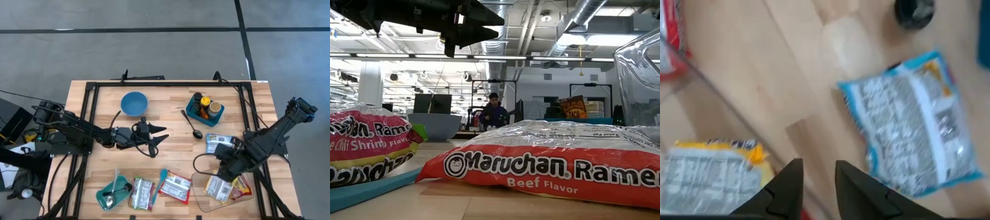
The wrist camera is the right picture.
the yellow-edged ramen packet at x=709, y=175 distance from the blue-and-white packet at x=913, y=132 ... 18.2 centimeters
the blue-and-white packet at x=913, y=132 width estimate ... 9.7 centimeters
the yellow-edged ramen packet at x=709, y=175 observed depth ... 18.0 centimeters
